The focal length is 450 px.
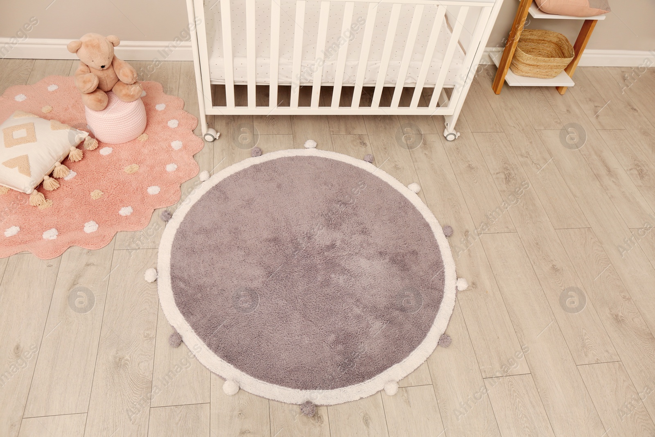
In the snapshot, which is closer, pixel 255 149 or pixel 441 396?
pixel 441 396

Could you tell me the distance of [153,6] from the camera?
223cm

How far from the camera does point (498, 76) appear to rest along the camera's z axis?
2488 millimetres

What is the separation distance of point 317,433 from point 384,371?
303 mm

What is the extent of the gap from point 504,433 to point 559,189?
3.93 feet

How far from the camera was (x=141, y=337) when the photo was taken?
5.00 feet

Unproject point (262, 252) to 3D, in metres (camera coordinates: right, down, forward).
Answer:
(-0.25, 0.14, 1.75)

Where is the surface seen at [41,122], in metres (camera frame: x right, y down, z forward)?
(-1.22, -0.41, 1.90)

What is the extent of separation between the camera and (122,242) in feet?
5.71

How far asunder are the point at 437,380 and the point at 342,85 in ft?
4.35

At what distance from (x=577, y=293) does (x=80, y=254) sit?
1.94 meters

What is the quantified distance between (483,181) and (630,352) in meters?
0.90

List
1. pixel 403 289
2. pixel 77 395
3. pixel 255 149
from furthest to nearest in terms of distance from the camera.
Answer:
pixel 255 149 → pixel 403 289 → pixel 77 395

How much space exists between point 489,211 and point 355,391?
101cm

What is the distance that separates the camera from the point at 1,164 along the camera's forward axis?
5.69ft

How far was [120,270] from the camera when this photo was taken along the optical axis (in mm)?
1664

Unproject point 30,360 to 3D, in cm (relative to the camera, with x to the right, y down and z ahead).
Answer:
(-96, 46, 144)

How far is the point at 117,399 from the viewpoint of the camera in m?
1.40

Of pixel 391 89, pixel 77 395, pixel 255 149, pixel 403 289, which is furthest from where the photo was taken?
pixel 391 89

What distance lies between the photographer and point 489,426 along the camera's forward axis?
1.45 meters

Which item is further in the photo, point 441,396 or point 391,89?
point 391,89

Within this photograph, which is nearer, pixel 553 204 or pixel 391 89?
pixel 553 204

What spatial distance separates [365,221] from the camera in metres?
1.89
